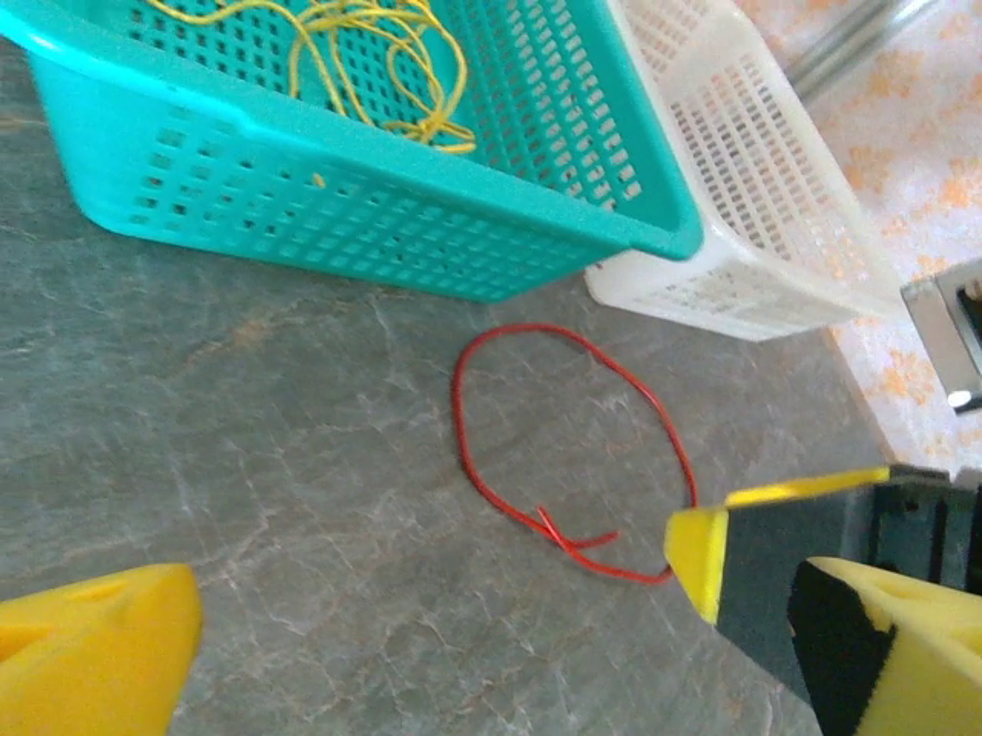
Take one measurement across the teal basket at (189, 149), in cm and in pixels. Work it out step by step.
Real span ≈ 24.1 cm
Edge pixels: (59, 150), (669, 150)
Span in the image = 669 − 59 = 610 px
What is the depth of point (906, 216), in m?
0.60
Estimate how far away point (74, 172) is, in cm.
18.8
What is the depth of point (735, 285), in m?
0.34
